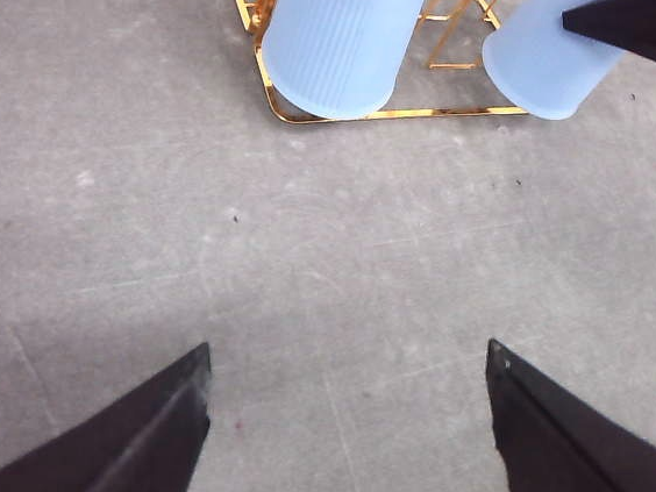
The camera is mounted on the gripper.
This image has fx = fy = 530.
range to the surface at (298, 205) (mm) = 322
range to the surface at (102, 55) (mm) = 322
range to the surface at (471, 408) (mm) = 302
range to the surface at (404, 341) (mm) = 307
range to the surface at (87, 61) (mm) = 317
